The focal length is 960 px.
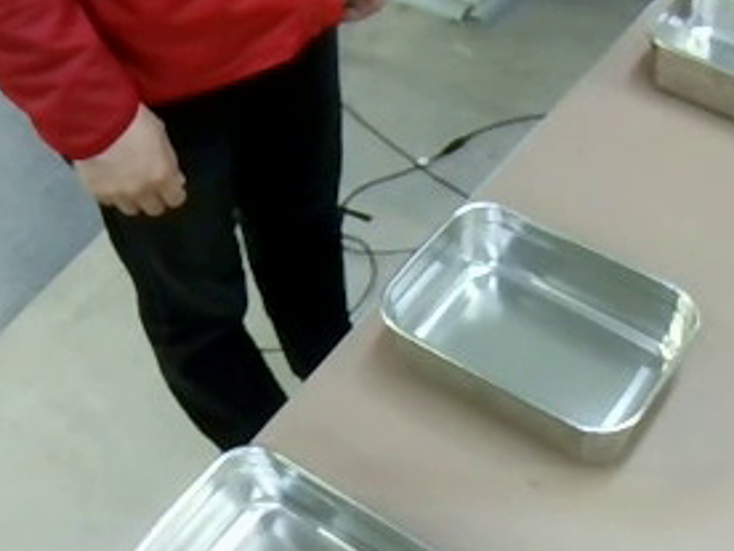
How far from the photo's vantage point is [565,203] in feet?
2.39

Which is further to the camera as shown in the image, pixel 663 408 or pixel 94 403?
pixel 94 403

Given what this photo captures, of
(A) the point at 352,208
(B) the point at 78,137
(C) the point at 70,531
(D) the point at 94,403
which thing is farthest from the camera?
(A) the point at 352,208

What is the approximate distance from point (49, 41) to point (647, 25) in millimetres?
530

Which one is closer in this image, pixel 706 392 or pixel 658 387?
pixel 658 387

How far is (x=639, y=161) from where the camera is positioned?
75.1 centimetres

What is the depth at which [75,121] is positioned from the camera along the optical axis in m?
0.77

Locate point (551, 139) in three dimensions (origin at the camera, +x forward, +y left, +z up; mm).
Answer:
(774, -149, 113)

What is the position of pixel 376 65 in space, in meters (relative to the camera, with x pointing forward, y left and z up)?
(2.339, -0.020, 0.518)

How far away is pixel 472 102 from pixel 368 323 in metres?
1.62

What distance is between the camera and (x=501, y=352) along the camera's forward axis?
635mm

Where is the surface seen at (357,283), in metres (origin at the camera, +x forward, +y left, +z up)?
(1.886, 0.018, -0.015)

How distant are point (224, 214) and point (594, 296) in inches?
23.14

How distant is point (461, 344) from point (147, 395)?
125.5 centimetres

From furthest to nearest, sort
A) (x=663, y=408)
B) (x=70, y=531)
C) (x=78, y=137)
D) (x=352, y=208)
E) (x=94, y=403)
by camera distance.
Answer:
(x=352, y=208)
(x=94, y=403)
(x=70, y=531)
(x=78, y=137)
(x=663, y=408)

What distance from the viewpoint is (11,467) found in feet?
5.64

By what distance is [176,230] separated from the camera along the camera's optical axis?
3.580ft

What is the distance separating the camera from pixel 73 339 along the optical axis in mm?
1900

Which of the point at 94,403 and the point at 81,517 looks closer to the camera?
the point at 81,517

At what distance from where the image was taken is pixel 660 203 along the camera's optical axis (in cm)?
72.0

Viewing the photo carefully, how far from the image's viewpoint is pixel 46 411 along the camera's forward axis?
5.887ft

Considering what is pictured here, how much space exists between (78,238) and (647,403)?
174.0 cm

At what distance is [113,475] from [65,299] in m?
0.46
